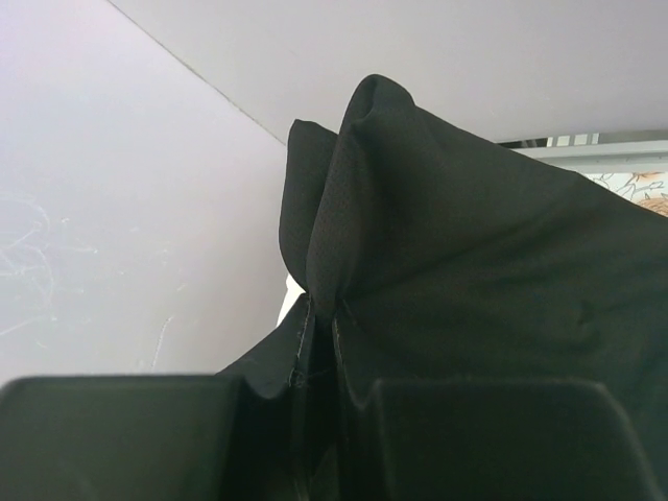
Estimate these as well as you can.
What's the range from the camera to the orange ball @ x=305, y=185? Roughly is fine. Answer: Not in view.
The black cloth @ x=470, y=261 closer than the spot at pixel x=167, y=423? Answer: No.
